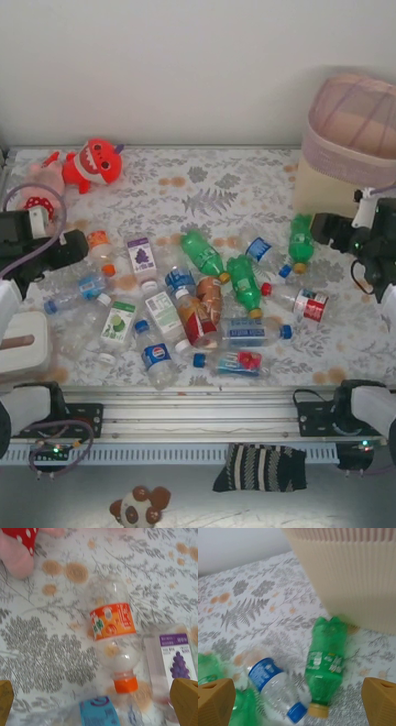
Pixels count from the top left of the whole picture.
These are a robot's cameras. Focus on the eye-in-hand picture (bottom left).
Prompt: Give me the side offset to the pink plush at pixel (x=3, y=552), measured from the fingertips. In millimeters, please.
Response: 106 to the left

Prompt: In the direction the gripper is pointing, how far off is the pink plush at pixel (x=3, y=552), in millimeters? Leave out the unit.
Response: 143

